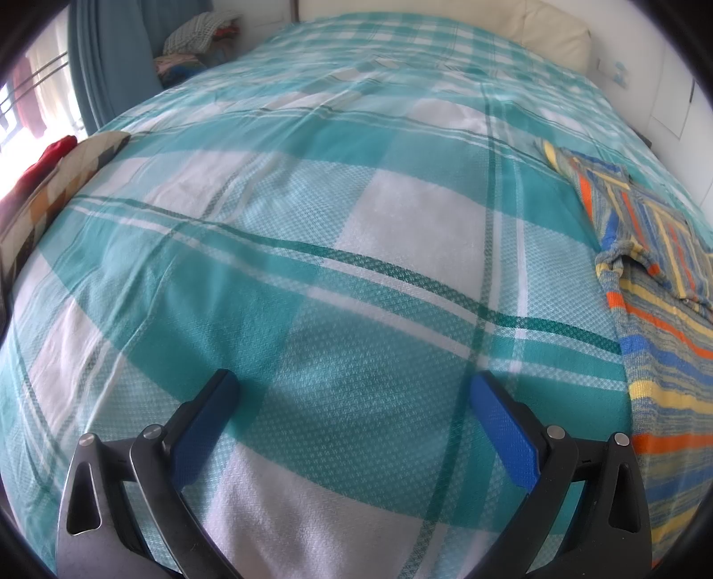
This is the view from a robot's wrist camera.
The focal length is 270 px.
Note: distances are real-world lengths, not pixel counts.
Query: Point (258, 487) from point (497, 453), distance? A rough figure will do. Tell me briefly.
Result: Roughly 82 millimeters.
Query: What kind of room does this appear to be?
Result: A bedroom.
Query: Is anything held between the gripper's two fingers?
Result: No, the gripper is open and isn't holding anything.
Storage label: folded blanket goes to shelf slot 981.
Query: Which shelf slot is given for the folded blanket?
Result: The folded blanket goes to shelf slot 981.
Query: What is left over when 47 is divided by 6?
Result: A remainder of 5.
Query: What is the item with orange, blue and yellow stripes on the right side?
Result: It is a piece of striped knitted fabric, possibly a garment.
